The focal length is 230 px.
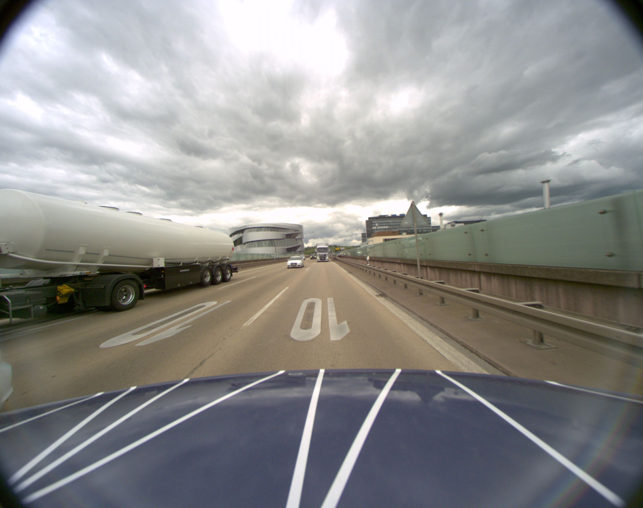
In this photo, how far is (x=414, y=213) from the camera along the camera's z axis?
7.15m

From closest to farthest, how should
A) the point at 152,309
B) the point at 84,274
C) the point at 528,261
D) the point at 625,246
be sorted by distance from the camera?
the point at 625,246
the point at 528,261
the point at 84,274
the point at 152,309

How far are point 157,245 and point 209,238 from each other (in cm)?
395

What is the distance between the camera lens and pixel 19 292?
601 cm

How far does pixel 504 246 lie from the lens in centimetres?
489

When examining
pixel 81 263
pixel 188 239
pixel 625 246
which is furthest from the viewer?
pixel 188 239

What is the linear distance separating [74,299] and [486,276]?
10.7 m

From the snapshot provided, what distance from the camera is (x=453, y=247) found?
673cm

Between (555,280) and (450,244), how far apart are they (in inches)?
129

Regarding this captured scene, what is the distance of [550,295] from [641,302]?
3.92ft

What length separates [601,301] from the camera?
3192 mm

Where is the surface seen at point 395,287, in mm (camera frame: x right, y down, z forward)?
(3120, 1310, 9724)

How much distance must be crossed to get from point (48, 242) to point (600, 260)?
35.4 feet

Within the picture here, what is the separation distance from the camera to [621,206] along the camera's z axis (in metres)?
2.92

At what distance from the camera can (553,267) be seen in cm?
392

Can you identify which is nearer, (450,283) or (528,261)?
(528,261)

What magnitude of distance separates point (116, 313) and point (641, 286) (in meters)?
10.9

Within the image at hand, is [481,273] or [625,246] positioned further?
[481,273]

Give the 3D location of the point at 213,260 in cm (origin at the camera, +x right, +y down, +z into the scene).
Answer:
(-633, 21, 1310)

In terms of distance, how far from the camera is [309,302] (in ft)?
26.2

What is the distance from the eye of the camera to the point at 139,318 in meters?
6.64

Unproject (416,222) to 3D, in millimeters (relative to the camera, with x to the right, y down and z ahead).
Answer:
(2938, -1055, 7107)

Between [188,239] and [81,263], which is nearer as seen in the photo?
[81,263]
